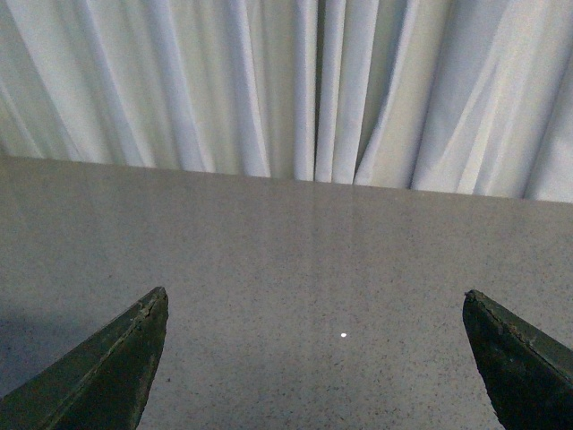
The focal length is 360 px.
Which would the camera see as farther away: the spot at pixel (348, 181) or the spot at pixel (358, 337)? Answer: the spot at pixel (348, 181)
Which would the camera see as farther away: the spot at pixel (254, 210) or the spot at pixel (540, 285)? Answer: the spot at pixel (254, 210)
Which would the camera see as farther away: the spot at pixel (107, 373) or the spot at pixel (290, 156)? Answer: the spot at pixel (290, 156)
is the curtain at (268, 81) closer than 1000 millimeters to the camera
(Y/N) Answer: Y
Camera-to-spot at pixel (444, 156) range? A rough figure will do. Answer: 575 millimeters
